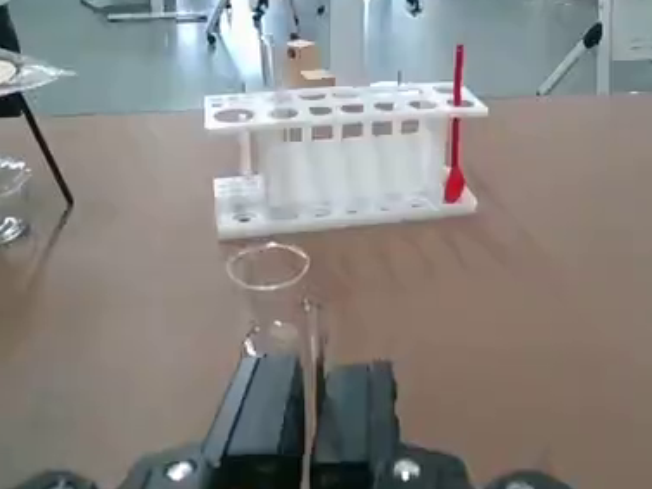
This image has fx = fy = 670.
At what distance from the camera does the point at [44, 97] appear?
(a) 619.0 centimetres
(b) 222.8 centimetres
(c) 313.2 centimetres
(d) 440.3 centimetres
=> c
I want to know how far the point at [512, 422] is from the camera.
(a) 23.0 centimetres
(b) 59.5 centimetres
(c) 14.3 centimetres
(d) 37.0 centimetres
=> d
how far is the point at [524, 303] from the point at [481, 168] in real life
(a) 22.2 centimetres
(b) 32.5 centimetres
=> a
